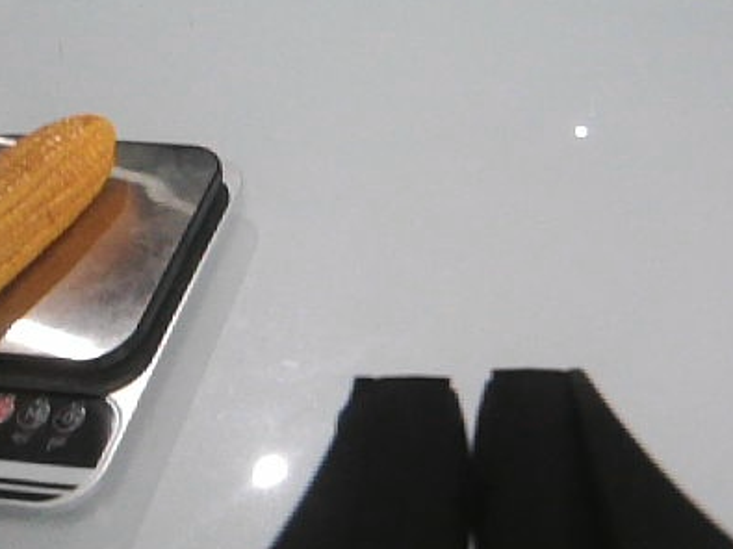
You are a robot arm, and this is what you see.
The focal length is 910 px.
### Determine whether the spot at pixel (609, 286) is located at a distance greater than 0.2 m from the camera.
yes

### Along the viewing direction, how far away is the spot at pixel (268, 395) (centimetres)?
Looks like 40.4 cm.

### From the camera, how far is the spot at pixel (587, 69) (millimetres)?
Looks like 565 mm.

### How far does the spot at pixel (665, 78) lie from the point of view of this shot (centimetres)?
That's 55.2 cm.

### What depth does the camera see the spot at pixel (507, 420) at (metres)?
The camera is 0.097 m from the spot at pixel (507, 420).

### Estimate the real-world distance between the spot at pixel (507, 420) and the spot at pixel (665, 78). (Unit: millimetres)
They're about 505 mm apart.

